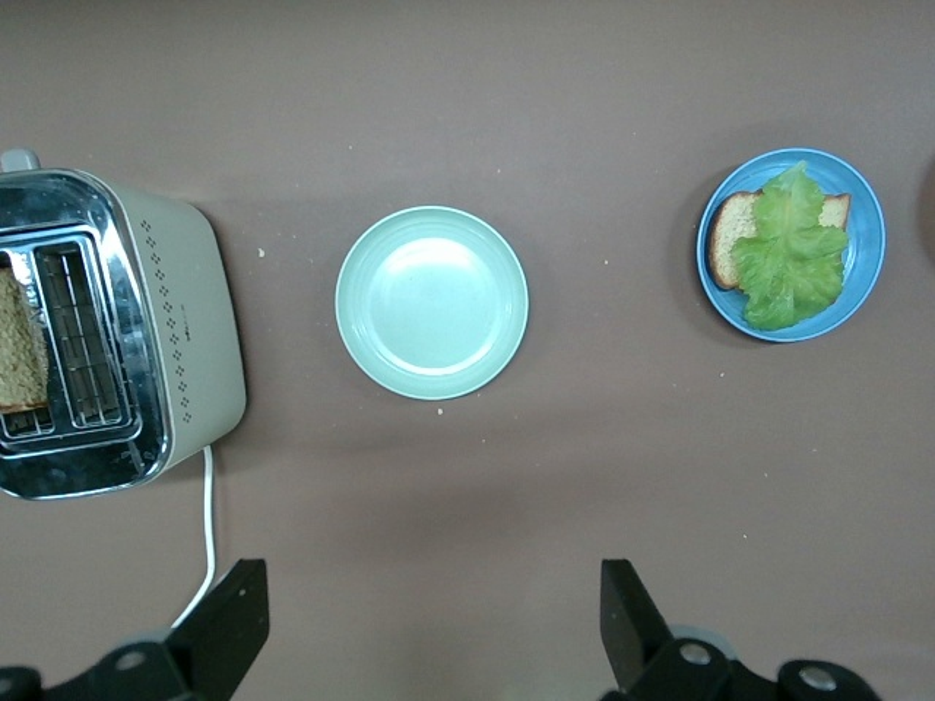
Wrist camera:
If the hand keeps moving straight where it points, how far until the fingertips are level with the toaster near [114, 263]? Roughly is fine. 10 inches ahead.
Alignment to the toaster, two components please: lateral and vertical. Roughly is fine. Roughly 10 inches left and 4 inches up.
